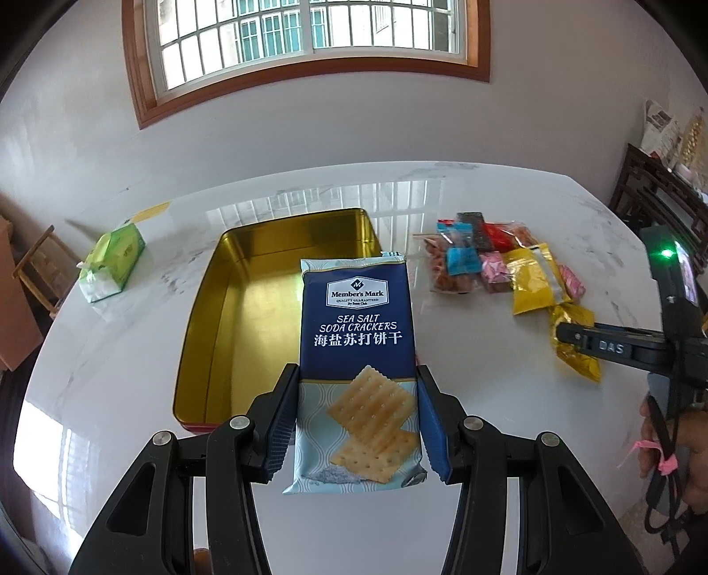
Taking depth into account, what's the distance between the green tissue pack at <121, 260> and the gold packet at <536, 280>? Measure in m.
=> Around 0.58 m.
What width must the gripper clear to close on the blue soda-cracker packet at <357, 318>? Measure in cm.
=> Around 5 cm.
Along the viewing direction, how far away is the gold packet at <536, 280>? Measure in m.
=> Around 0.25 m.
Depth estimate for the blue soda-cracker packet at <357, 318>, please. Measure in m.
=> Around 0.12 m.
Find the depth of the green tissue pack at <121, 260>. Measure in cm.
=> Around 32 cm.
